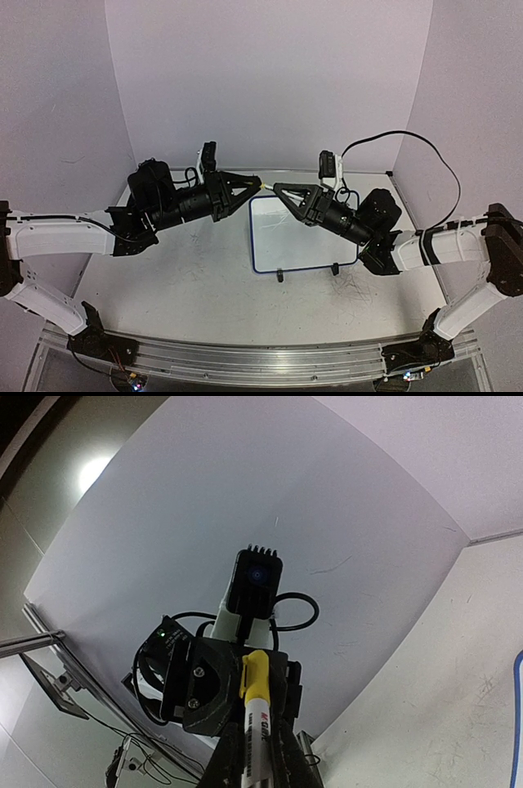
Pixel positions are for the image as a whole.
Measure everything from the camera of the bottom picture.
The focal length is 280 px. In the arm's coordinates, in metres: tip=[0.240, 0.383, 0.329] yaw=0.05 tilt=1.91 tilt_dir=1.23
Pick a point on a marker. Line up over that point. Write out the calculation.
Marker: at (259, 723)
Where the gripper would land: (262, 733)
Offset right in the image ≈ 0.005 m
Offset up in the image ≈ -0.005 m (measured parallel to the ground, though from here the point appears above the landing spot)
Image right, in the arm's axes = (cos(yaw), sin(yaw)) = (cos(0.05), sin(0.05)) = (0.999, 0.050)
Image up, in the arm's axes = (-sin(yaw), cos(yaw)) = (-0.050, 0.999)
Move = offset right × image right + offset up × image up = 0.005 × (0.999, 0.050) + (-0.005) × (-0.050, 0.999) = (0.005, -0.005) m
New position = tip + move = (0.240, 0.383) + (0.005, -0.005) = (0.245, 0.378) m
Distance to move = √(0.005² + (-0.005)²) = 0.007 m
Lined up before moving (within 0.02 m)? 0.007 < 0.02, so yes
